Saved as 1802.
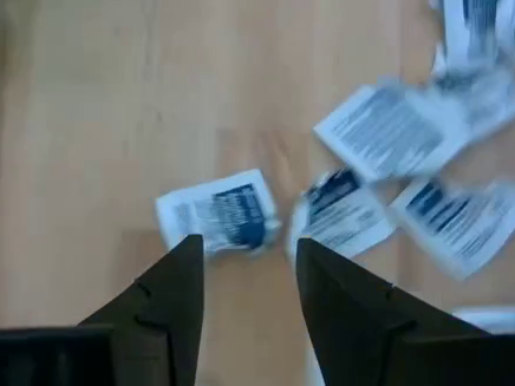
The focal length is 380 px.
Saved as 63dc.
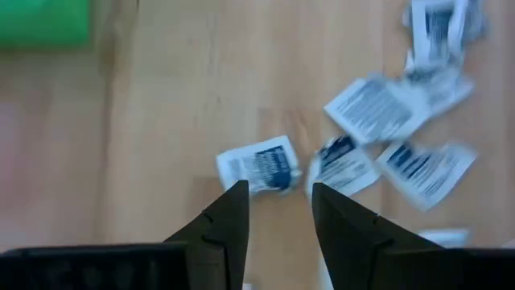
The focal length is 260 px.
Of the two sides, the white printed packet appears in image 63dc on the right.
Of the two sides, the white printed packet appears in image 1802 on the right.
